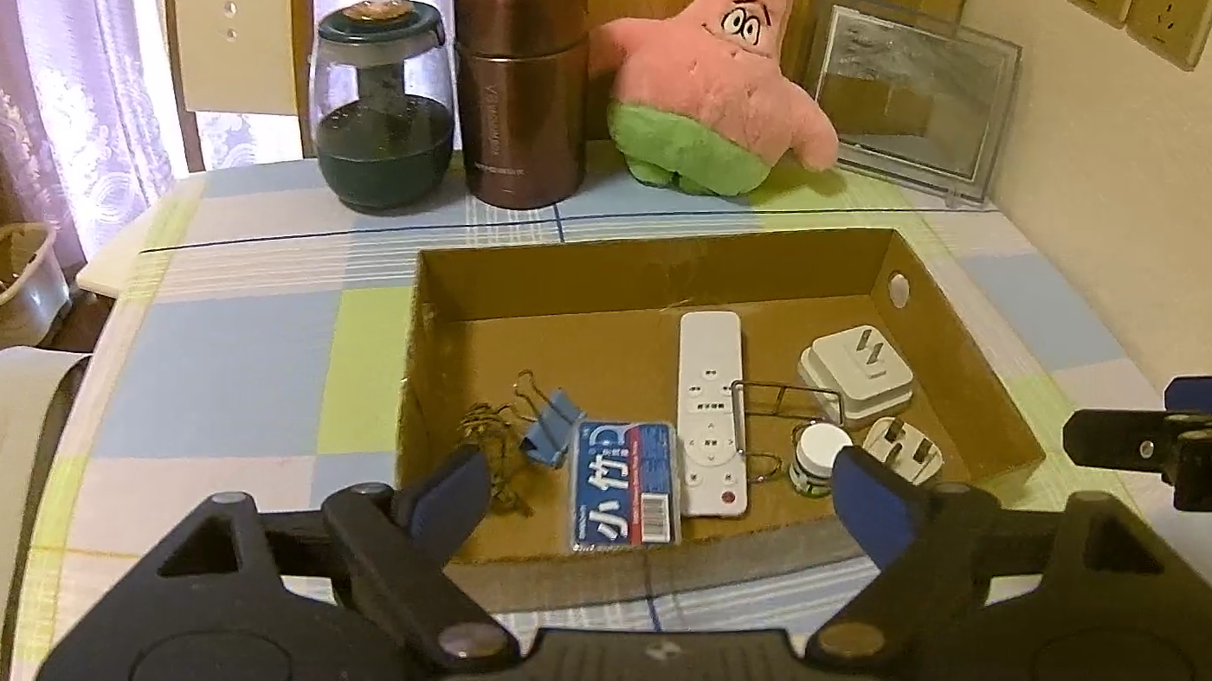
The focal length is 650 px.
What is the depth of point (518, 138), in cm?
49.7
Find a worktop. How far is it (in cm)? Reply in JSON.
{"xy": [247, 355], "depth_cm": 37.5}
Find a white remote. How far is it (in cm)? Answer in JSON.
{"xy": [712, 411], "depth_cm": 37.4}
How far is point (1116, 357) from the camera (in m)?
0.470
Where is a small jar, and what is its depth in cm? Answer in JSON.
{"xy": [816, 459], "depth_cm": 33.6}
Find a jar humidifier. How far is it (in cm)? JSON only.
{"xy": [377, 112], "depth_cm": 46.3}
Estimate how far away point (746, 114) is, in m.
0.507
